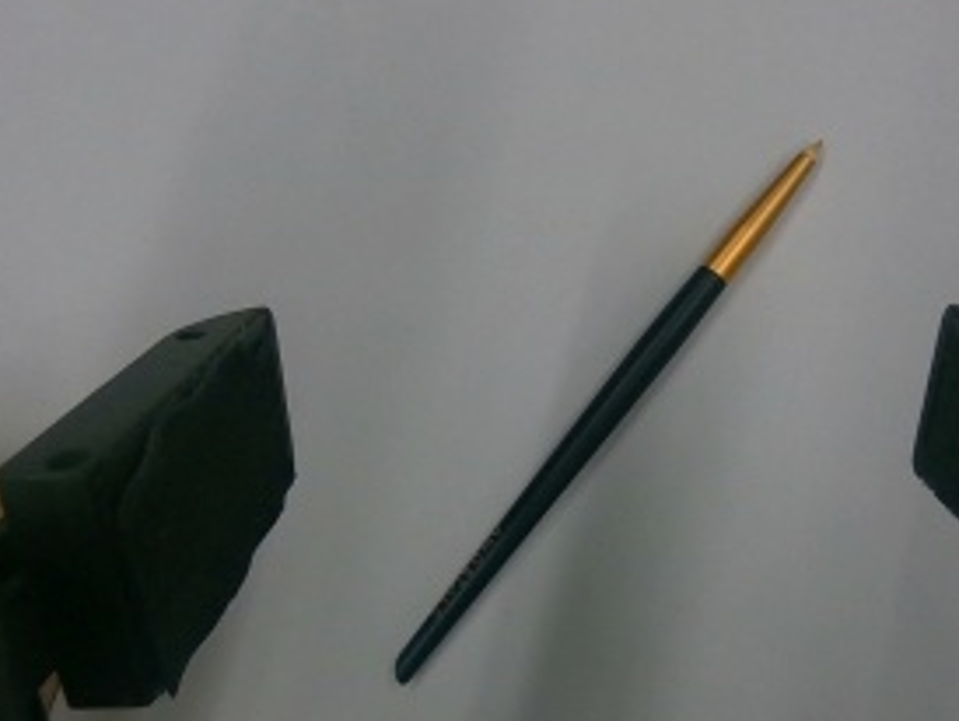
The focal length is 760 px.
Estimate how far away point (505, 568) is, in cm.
16.9
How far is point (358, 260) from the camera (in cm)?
17.8
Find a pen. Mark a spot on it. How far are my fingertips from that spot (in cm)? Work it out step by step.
Where the fingertips would meet: at (583, 341), depth: about 10.8 cm
Pen: at (670, 330), depth: about 17.0 cm
Forward = object depth - fingertip depth = 17.0 - 10.8 = 6.2 cm
Right of the fingertips: about 2.2 cm
Down from the fingertips: about -0.5 cm
Total distance = sqrt(forward^2 + right^2 + down^2) = sqrt(6.2^2 + 2.2^2 + (-0.5)^2) = 6.6 cm
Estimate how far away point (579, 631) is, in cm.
16.7
